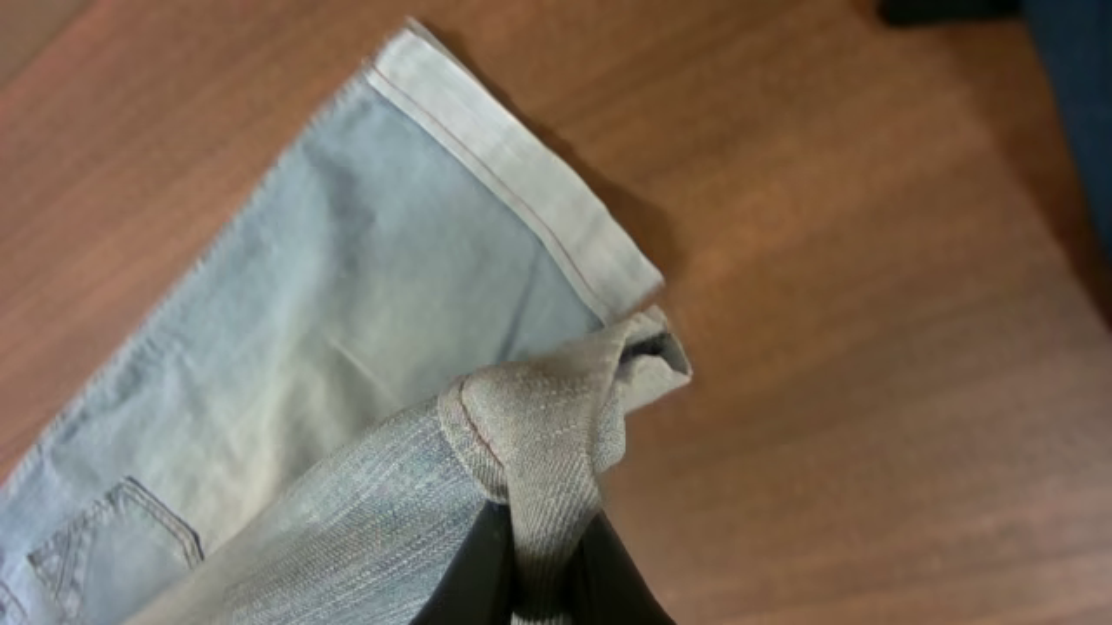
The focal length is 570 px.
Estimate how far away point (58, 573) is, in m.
0.377
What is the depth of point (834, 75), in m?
0.236
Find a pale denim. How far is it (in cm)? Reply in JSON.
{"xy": [423, 254], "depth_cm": 29.4}
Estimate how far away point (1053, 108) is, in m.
0.215
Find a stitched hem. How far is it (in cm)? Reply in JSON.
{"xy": [414, 75], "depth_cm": 29.1}
